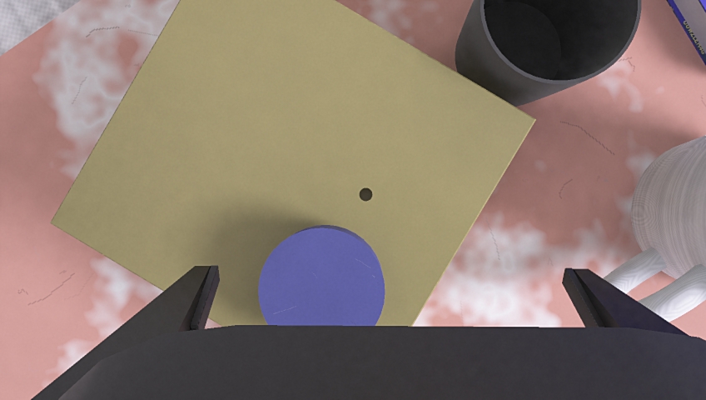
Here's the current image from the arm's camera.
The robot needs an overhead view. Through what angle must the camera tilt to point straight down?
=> Approximately 1 deg
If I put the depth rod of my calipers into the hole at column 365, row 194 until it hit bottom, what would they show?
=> Approximately 0.5cm
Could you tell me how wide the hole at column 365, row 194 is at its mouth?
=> Approximately 0.5cm
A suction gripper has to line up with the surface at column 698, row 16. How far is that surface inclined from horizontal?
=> Approximately 90 deg
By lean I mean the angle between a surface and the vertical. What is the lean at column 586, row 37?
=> Approximately 2 deg
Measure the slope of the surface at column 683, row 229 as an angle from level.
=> Approximately 85 deg
